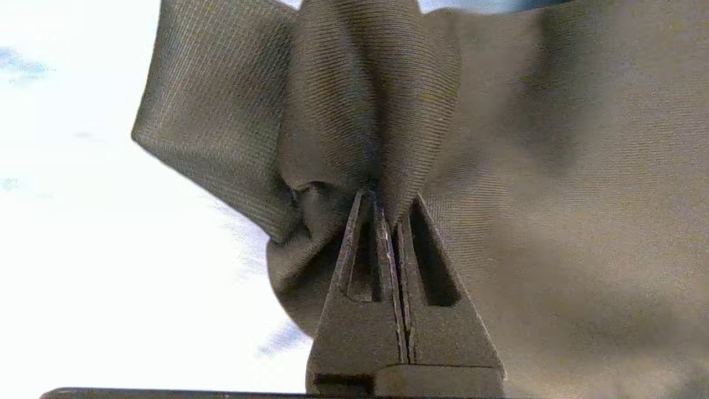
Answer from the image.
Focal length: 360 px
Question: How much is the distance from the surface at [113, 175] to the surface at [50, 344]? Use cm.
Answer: ~8.0 cm.

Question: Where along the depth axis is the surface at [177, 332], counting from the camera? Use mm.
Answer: ~161 mm.

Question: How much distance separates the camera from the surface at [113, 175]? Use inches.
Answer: ~5.4 in.

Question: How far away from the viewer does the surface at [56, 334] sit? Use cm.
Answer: ~14.9 cm.

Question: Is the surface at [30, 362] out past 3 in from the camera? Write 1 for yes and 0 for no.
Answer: 1

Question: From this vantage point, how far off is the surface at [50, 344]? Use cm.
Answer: ~15.1 cm.

